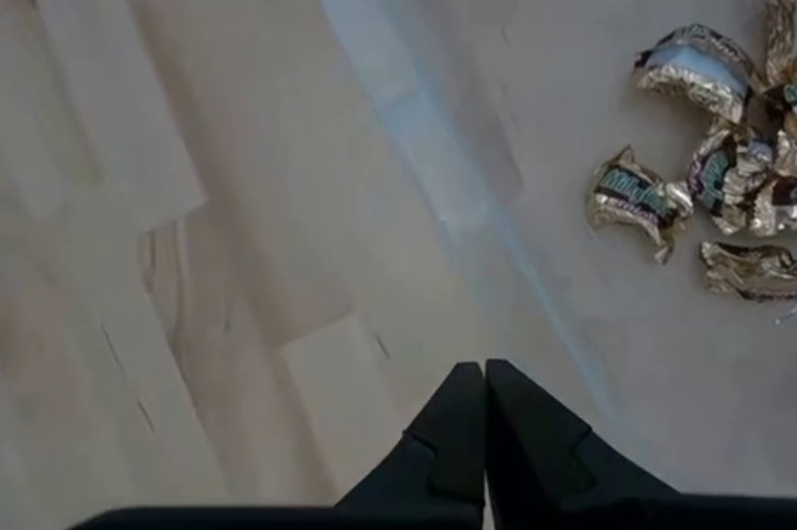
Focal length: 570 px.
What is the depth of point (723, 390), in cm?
23.7
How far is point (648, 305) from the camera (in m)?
0.24
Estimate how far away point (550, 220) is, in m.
0.25
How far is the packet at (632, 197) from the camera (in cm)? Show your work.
Physical span ≈ 4.3 cm
Opposite edges: (593, 178), (683, 224)
Span in the image = √((683 - 593)² + (224 - 178)²) = 101 px
Distance from the camera = focal length · physical span / span in the image = 570 · 4.3 / 101 = 24.3 cm
